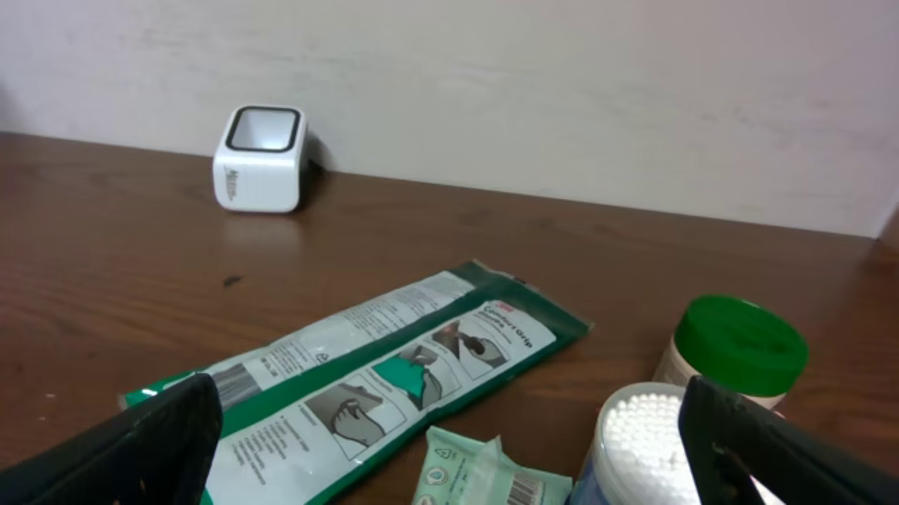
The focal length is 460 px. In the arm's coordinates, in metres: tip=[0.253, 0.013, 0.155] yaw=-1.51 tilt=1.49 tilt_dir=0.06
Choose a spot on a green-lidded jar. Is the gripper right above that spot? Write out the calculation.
Green-lidded jar: pixel (740, 347)
Spot straight below the gripper: below the image
Offset right in the image ≈ 0.172 m
Offset up in the image ≈ 0.133 m
Image right, in the arm's axes = (cos(yaw), sin(yaw)) = (cos(-1.51), sin(-1.51)) = (0.061, -0.998)
Image up, in the arm's axes = (-sin(yaw), cos(yaw)) = (0.998, 0.061)
Move = offset right * image right + offset up * image up = 0.172 * (0.061, -0.998) + 0.133 * (0.998, 0.061) = (0.143, -0.164) m
New position = tip + move = (0.253, 0.013) + (0.143, -0.164) = (0.396, -0.151) m
Length of the move = sqrt(0.143^2 + (-0.164)^2) = 0.218 m
Lined up (within 0.02 m)? 0.218 >= 0.02, so no
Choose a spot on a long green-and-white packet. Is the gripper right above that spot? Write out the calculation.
Long green-and-white packet: pixel (379, 372)
Spot straight below the gripper: below the image
Offset right in the image ≈ -0.034 m
Offset up in the image ≈ 0.151 m
Image right, in the arm's axes = (cos(yaw), sin(yaw)) = (cos(-1.51), sin(-1.51)) = (0.061, -0.998)
Image up, in the arm's axes = (-sin(yaw), cos(yaw)) = (0.998, 0.061)
Move = offset right * image right + offset up * image up = -0.034 * (0.061, -0.998) + 0.151 * (0.998, 0.061) = (0.149, 0.043) m
New position = tip + move = (0.253, 0.013) + (0.149, 0.043) = (0.402, 0.056) m
Length of the move = sqrt(0.149^2 + 0.043^2) = 0.155 m
Lined up (within 0.02 m)? 0.155 >= 0.02, so no
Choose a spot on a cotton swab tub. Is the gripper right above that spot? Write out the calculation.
Cotton swab tub: pixel (658, 428)
Spot straight below the gripper: below the image
Offset right in the image ≈ 0.103 m
Offset up in the image ≈ 0.075 m
Image right, in the arm's axes = (cos(yaw), sin(yaw)) = (cos(-1.51), sin(-1.51)) = (0.061, -0.998)
Image up, in the arm's axes = (-sin(yaw), cos(yaw)) = (0.998, 0.061)
Move = offset right * image right + offset up * image up = 0.103 * (0.061, -0.998) + 0.075 * (0.998, 0.061) = (0.081, -0.098) m
New position = tip + move = (0.253, 0.013) + (0.081, -0.098) = (0.334, -0.085) m
Length of the move = sqrt(0.081^2 + (-0.098)^2) = 0.127 m
Lined up (within 0.02 m)? 0.127 >= 0.02, so no
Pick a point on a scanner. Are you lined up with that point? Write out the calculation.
Scanner: pixel (261, 157)
Spot straight below the gripper: below the image
Offset right in the image ≈ -0.189 m
Offset up in the image ≈ 0.394 m
Image right, in the arm's axes = (cos(yaw), sin(yaw)) = (cos(-1.51), sin(-1.51)) = (0.061, -0.998)
Image up, in the arm's axes = (-sin(yaw), cos(yaw)) = (0.998, 0.061)
Move = offset right * image right + offset up * image up = -0.189 * (0.061, -0.998) + 0.394 * (0.998, 0.061) = (0.382, 0.213) m
New position = tip + move = (0.253, 0.013) + (0.382, 0.213) = (0.635, 0.226) m
Length of the move = sqrt(0.382^2 + 0.213^2) = 0.437 m
Lined up (within 0.02 m)? 0.437 >= 0.02, so no
